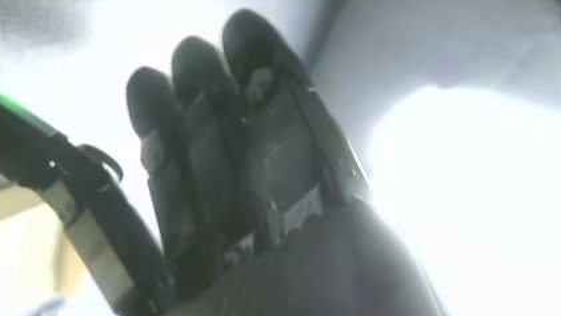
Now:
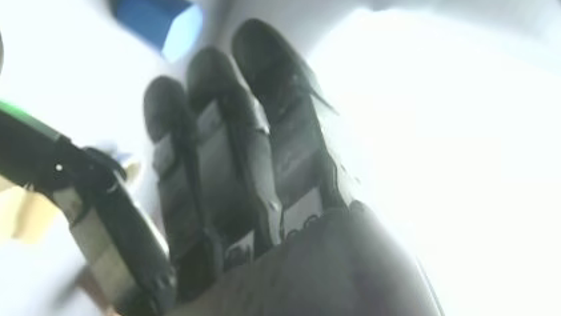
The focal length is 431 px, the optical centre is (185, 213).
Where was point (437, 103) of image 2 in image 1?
[499, 167]
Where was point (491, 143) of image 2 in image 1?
[550, 204]
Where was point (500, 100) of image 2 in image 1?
[558, 167]
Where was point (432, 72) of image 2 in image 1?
[494, 141]
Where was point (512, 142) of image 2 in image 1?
out of view
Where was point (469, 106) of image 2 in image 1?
[529, 170]
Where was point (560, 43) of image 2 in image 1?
out of view
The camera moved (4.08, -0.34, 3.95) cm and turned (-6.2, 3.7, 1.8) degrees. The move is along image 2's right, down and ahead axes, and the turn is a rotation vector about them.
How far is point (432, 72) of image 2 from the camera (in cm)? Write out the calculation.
Match in image 1: (494, 141)
Lens distortion: small
Without the rotation = (494, 141) rotated by (6.2, -3.7, -1.8) degrees = (458, 87)
Parallax in x = 458 - 432 = 26 px
Pixels from centre = 458 - 185 = 273 px
Depth = (focal length · move right - pixels from centre · move ahead) / parallax = (431 · 4.08 - 273 · 3.95) / 26 = (1758.48 - 1078.35) / 26 = 680.13 / 26 = 26.2 cm
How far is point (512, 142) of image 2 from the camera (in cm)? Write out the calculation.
Match in image 1: out of view, so can't triangulate
Depth by eye ≈ 24.9 cm
